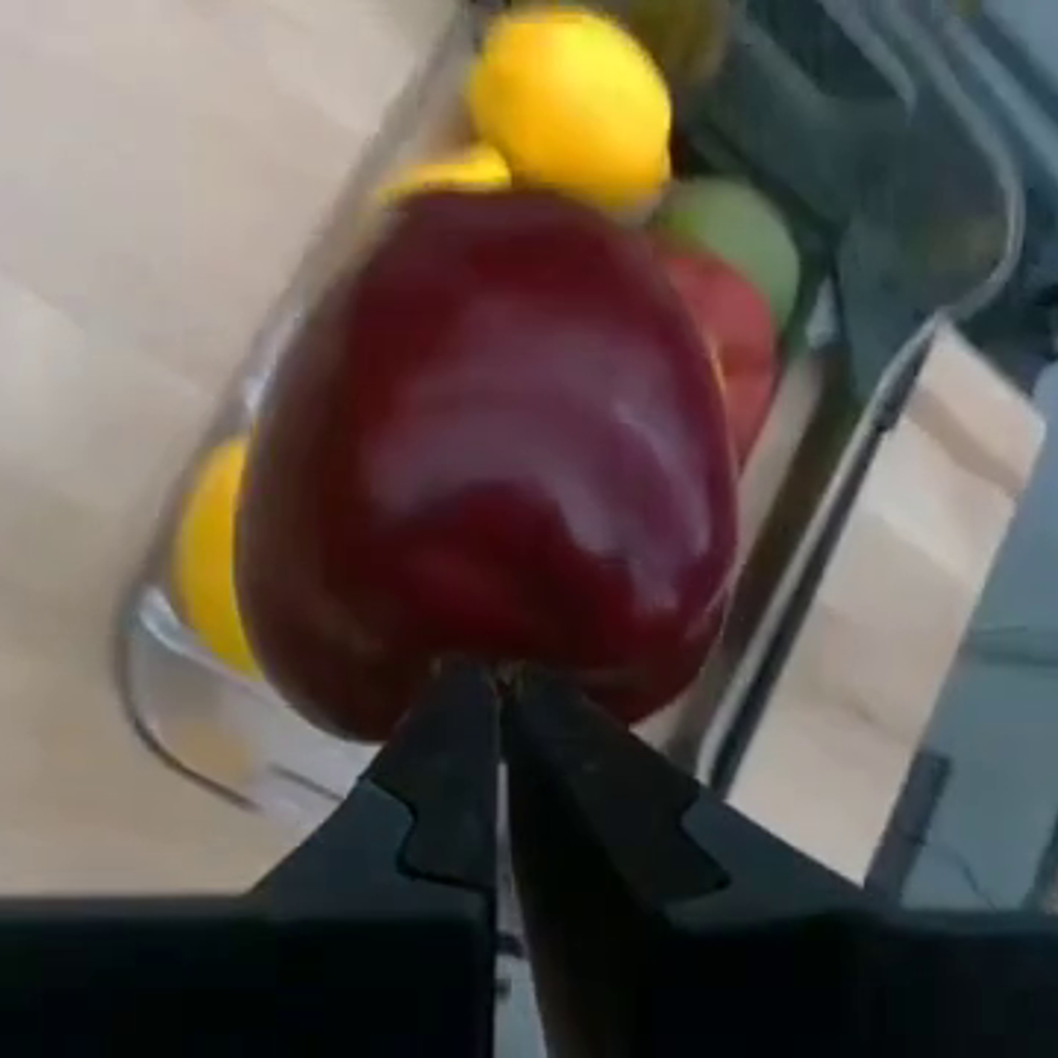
Set the gripper width for the dark red apple: how wide is it?
6.2 cm
What depth would a depth sensor at the camera report for the dark red apple?
11.0 cm
